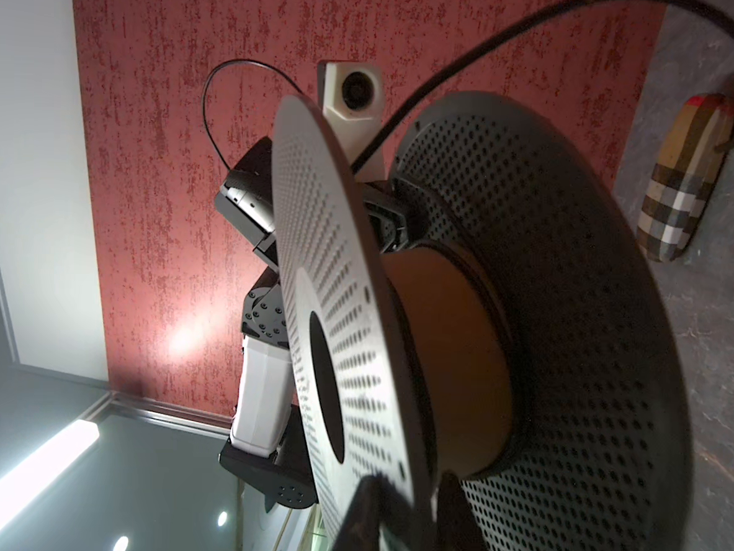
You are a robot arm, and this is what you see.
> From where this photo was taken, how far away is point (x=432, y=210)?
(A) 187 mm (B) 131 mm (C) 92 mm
(A)
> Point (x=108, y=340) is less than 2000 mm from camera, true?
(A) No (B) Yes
(B)
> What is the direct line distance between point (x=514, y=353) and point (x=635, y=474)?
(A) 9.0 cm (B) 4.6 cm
(B)
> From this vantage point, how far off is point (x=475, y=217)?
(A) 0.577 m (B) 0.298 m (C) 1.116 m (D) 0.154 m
(D)
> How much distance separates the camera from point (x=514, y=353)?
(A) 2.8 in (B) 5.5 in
(B)
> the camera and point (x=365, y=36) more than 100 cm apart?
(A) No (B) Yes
(A)
